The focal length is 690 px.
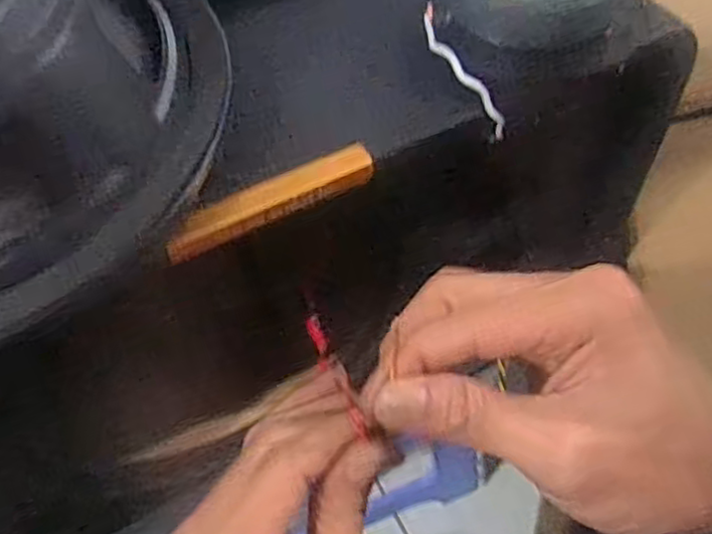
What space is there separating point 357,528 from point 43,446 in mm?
229

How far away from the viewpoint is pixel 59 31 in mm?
213

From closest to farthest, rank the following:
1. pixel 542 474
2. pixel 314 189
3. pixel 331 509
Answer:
pixel 542 474 < pixel 331 509 < pixel 314 189

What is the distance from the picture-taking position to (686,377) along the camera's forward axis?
0.21 metres

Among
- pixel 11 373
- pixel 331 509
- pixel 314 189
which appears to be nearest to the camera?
pixel 331 509

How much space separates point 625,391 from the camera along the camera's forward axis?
20.4cm

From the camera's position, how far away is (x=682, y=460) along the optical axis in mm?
206

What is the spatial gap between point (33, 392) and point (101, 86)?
0.22 m

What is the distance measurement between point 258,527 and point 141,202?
110mm

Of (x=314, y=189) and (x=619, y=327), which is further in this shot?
(x=314, y=189)

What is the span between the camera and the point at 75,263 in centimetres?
21.9

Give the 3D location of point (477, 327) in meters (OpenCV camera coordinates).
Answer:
(0.037, 0.019, 0.211)

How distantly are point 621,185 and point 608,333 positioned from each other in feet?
0.69

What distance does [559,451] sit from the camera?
20.0cm

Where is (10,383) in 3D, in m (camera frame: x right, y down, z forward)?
(-0.185, 0.063, 0.370)

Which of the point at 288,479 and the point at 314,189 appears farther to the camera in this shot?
the point at 314,189

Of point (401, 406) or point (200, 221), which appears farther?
point (200, 221)

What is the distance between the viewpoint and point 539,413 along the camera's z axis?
0.20 meters

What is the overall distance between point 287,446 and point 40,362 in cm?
21.5

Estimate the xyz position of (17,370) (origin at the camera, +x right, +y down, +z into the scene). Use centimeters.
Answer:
(-18.2, 5.6, 37.1)

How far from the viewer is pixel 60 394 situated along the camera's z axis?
38.2 cm

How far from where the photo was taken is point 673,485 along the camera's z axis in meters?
0.21
